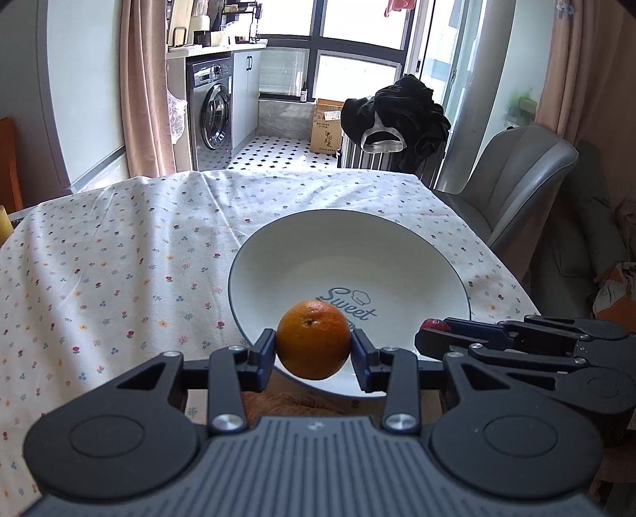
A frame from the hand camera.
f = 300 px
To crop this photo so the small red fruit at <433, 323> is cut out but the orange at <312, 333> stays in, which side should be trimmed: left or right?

Right

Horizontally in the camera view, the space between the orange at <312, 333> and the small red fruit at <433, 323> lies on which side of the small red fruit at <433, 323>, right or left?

Left

